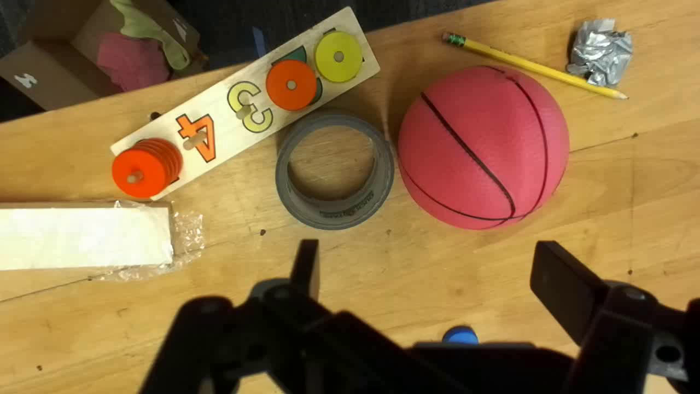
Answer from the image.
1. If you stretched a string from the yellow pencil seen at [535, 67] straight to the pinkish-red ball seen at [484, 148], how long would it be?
About 14.3 cm.
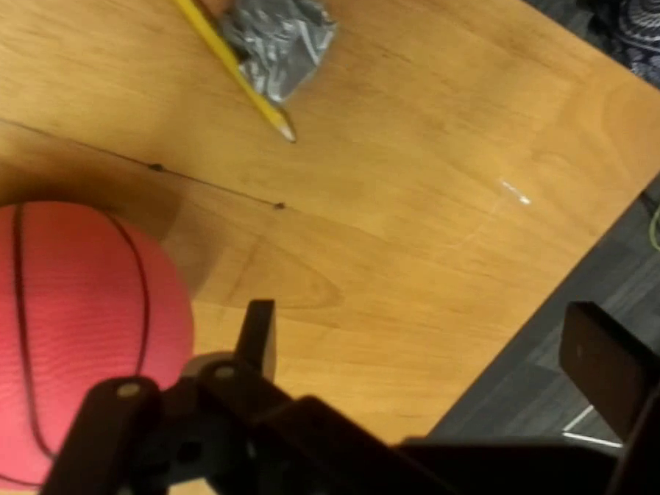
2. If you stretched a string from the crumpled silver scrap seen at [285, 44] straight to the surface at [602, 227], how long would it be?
About 26.6 cm.
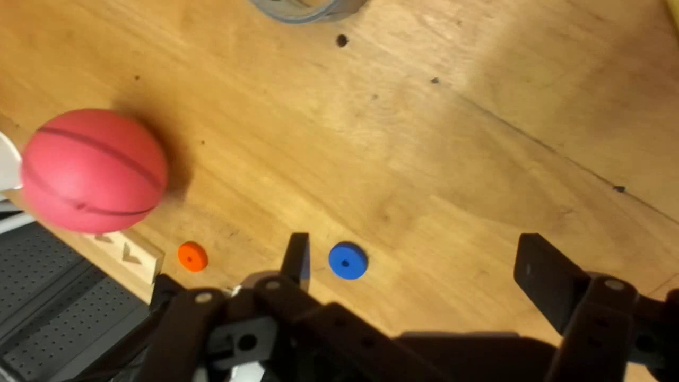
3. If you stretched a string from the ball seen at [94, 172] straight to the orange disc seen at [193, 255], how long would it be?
About 16.1 cm.
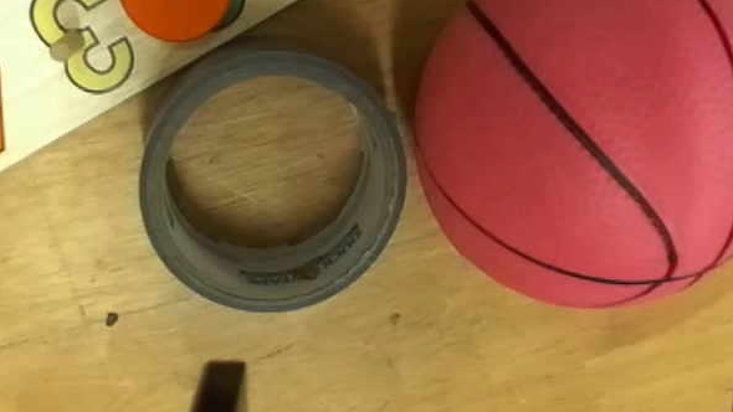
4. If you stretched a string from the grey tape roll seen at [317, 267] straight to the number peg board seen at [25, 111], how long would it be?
About 12.0 cm.
